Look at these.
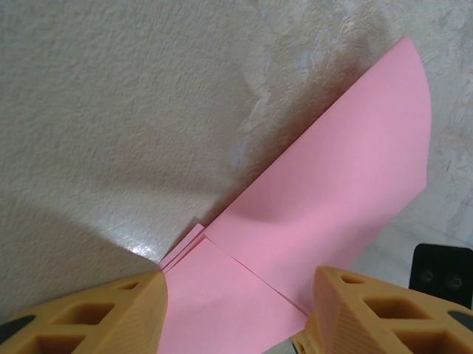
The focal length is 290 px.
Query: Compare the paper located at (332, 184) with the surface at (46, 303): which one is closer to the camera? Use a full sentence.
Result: In the depth comparison of the paper located at (332, 184) and the surface at (46, 303), the closer one is the surface at (46, 303).
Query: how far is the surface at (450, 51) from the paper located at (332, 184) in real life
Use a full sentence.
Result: A string stretched from the paper located at (332, 184) to the surface at (450, 51) would measure 11.9 centimeters.
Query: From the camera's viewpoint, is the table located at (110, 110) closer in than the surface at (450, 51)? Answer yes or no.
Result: yes
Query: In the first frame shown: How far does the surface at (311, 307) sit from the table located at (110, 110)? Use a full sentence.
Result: The table located at (110, 110) and the surface at (311, 307) sit about 13.8 centimeters from each other.
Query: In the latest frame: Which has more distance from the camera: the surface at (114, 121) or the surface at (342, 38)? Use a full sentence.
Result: Given the surface at (342, 38) and the surface at (114, 121), the farther one from the lens is the surface at (342, 38).
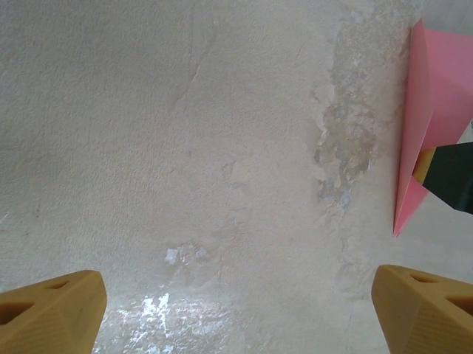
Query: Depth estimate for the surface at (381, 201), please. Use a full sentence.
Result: The picture puts the surface at (381, 201) at a depth of 28.4 centimeters.
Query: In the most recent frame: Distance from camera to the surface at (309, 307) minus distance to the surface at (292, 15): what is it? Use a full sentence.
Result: Taking the surface at (292, 15) as the reference, the surface at (309, 307) is farther away by 4.3 centimeters.
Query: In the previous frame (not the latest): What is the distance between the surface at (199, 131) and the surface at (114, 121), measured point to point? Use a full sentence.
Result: The direct distance between the surface at (199, 131) and the surface at (114, 121) works out to 2.4 centimeters.
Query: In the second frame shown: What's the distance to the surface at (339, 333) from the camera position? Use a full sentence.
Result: Along the camera's viewing axis, the surface at (339, 333) is 27.0 centimeters out.
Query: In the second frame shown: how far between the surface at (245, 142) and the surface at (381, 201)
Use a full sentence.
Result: The surface at (381, 201) lies at a distance from the surface at (245, 142) of about 17.5 centimeters.
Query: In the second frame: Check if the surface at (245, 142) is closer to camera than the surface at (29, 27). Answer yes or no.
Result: no
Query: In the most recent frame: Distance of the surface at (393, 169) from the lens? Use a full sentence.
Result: Looking through the camera, the surface at (393, 169) is about 29.0 centimeters away.
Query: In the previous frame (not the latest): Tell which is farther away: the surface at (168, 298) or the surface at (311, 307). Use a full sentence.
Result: In terms of distance to the camera, between the surface at (168, 298) and the surface at (311, 307) the larger belongs to the surface at (311, 307).
